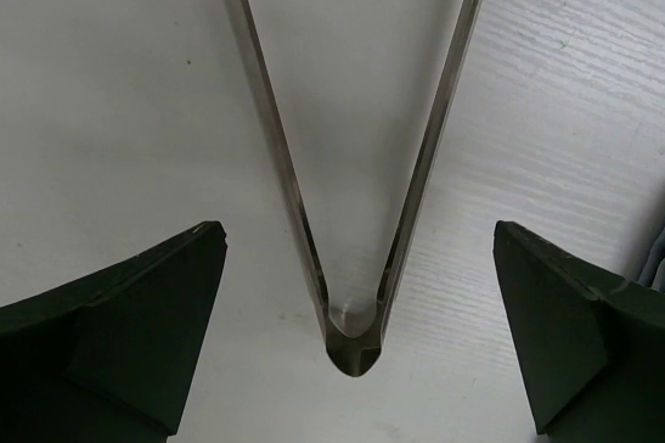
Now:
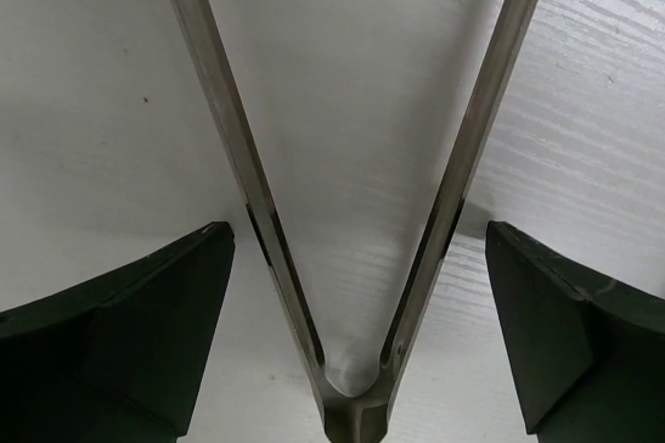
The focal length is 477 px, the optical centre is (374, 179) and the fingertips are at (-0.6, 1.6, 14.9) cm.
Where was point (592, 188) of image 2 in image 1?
[555, 139]
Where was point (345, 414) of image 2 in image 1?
[346, 355]
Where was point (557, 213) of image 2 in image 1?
[526, 161]
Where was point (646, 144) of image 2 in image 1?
[597, 99]
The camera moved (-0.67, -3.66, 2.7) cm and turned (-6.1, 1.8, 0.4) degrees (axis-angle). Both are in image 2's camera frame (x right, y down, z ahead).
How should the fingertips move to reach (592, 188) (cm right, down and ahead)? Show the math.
In image 1: (555, 139)
Lens distortion: small
With the camera's turn undone = (555, 139) rotated by (6.1, -1.8, -0.4) degrees = (540, 87)
Parallax in y = 87 - 188 = -101 px
Pixels from centre = 87 - 179 = -92 px
Depth = (focal length × move down - pixels from centre × move ahead) / parallax = (477 × (-3.66) - (-92) × 2.7) / (-101) = (-1745.82 - (-248.4)) / (-101) = -1497.42 / (-101) = 14.8 cm
Right of the camera = (x - centre x) × depth / focal length = (592 - 374) × 14.8 / 477 = 6.8 cm
Down from the camera = (y - centre y) × depth / focal length = (188 - 179) × 14.8 / 477 = 0.3 cm
Offset = (right, down, depth) - fingertips = (6.8, 0.3, 14.8) - (-0.6, 1.6, 14.9) = (7.4, -1.3, -0.1) cm
Between the fingers? no
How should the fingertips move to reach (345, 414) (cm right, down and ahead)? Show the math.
In image 1: (346, 355)
Lens distortion: small
With the camera's turn undone = (346, 355) rotated by (6.1, -1.8, -0.4) degrees = (333, 300)
Parallax in y = 300 - 414 = -114 px
Pixels from centre = 300 - 179 = 121 px
Depth = (focal length × move down - pixels from centre × move ahead) / parallax = (477 × (-3.66) - 121 × 2.7) / (-114) = (-1745.82 - 326.7) / (-114) = -2072.52 / (-114) = 18.2 cm
Right of the camera = (x - centre x) × depth / focal length = (345 - 374) × 18.2 / 477 = -1.1 cm
Down from the camera = (y - centre y) × depth / focal length = (414 - 179) × 18.2 / 477 = 9.0 cm
Offset = (right, down, depth) - fingertips = (-1.1, 9.0, 18.2) - (-0.6, 1.6, 14.9) = (-0.5, 7.4, 3.3) cm
Between the fingers? no
